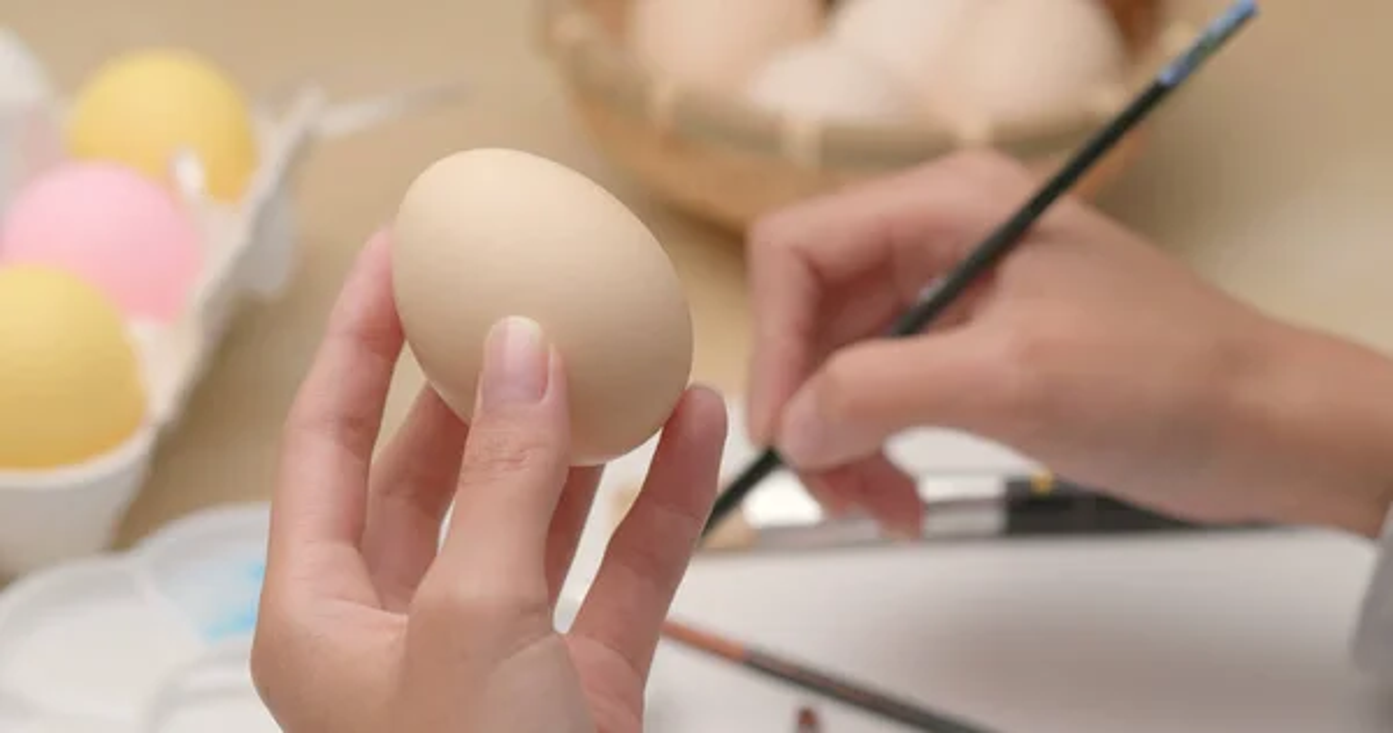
### I need to know which is nearer the camera, the yellow egg located at column 165, row 119 or the egg shell located at column 546, row 281.
the egg shell

### Next: depth of the spot at column 848, row 221 minus depth of the spot at column 509, row 604.
18.1 centimeters

### What distance is there between the yellow egg located at column 165, row 119 and the egg shell located at column 546, row 281?
23.0 centimeters

### distance from the spot at column 848, row 221 to the spot at column 827, row 576?
7.7 centimeters

### What is the depth value of the spot at column 827, row 576?
52.6 centimeters

### need distance the spot at column 110, row 226 to the spot at column 509, row 604
23.3 centimeters

### How much distance separates the camera from the spot at column 110, row 226?
54.4 centimeters

